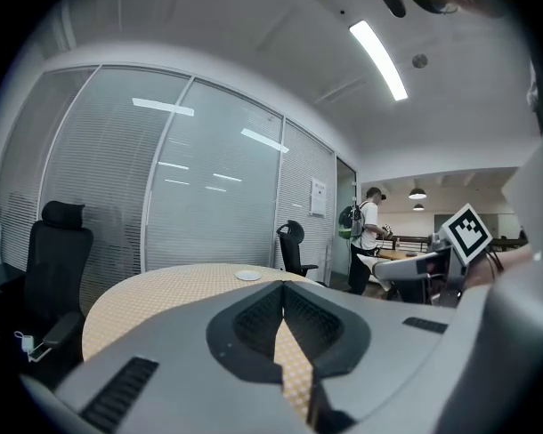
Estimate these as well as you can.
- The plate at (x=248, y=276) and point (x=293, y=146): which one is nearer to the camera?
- Of point (x=293, y=146) and the plate at (x=248, y=276), the one nearer the lens is the plate at (x=248, y=276).
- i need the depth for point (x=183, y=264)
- The photo places point (x=183, y=264) at a depth of 2.9 ft.
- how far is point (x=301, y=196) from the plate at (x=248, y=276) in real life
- The distance of the plate at (x=248, y=276) from point (x=301, y=196) is about 3.6 ft.
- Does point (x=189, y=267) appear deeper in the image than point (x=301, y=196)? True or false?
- False.
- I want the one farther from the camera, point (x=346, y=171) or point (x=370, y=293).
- Looking at point (x=346, y=171) and point (x=370, y=293), the one further back is point (x=346, y=171).
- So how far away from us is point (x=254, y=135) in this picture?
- The camera is separated from point (x=254, y=135) by 3.9 ft.
